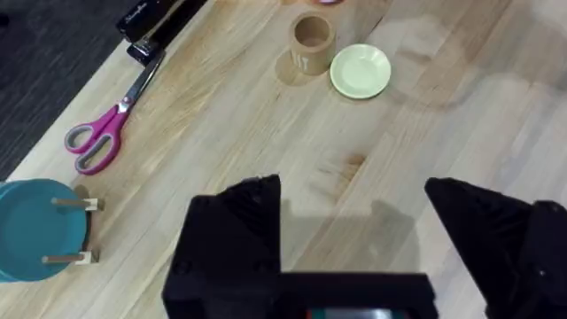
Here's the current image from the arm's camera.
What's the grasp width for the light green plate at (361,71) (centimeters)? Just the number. 7.9
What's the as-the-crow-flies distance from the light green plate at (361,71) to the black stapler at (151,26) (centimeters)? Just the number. 29.6
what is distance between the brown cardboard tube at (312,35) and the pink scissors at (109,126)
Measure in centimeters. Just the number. 30.7
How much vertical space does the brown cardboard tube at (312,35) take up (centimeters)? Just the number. 5.5
